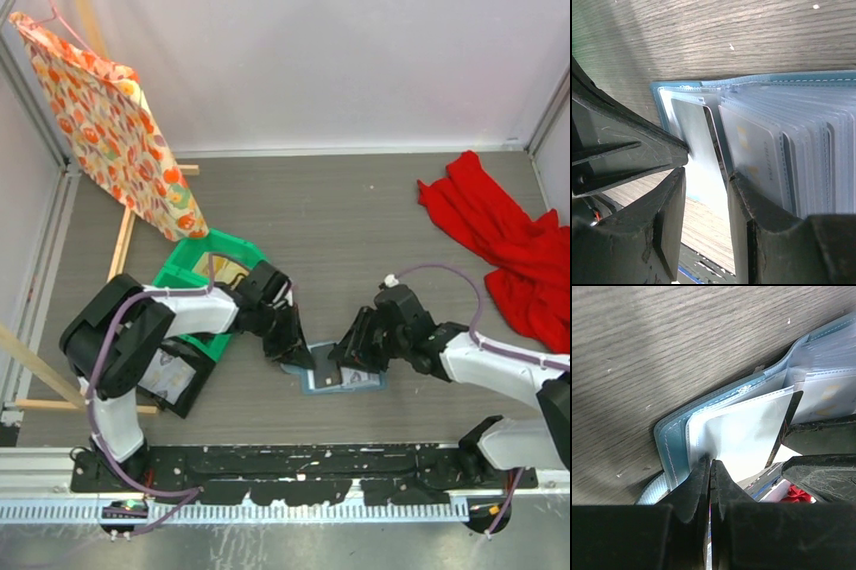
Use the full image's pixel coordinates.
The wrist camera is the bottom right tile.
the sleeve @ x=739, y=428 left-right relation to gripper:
Right.
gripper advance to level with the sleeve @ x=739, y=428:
0.6 cm.
